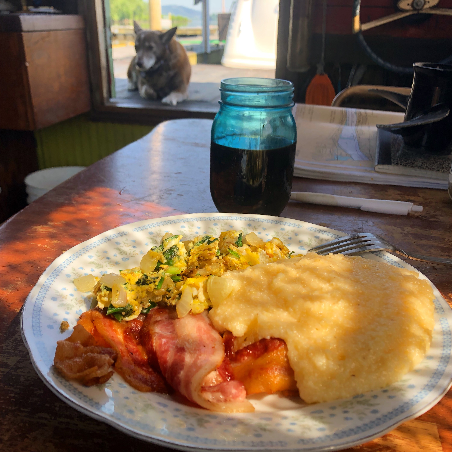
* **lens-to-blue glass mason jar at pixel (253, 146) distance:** 59.0 centimeters
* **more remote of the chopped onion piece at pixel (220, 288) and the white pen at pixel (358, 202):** The white pen
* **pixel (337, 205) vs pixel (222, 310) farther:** Pixel (337, 205)
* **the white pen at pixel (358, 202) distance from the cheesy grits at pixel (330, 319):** 26.7 centimeters
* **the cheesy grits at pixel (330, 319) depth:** 44.8 centimeters
